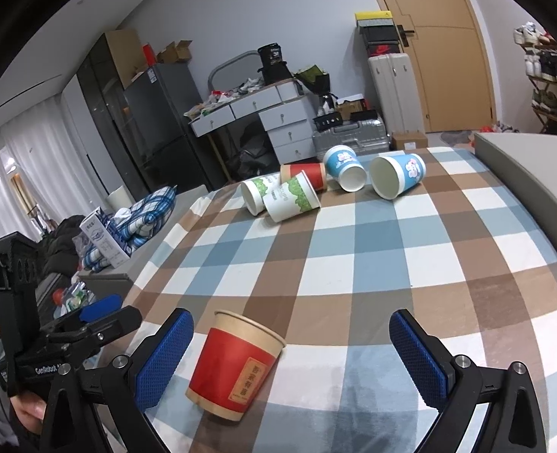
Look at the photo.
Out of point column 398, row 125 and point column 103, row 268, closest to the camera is point column 103, row 268.
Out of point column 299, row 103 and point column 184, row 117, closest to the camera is point column 299, row 103.
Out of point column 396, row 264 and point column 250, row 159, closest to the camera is point column 396, row 264.
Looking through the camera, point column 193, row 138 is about one hundred eighty-seven centimetres away.
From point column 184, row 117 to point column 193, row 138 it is twenty-two centimetres.
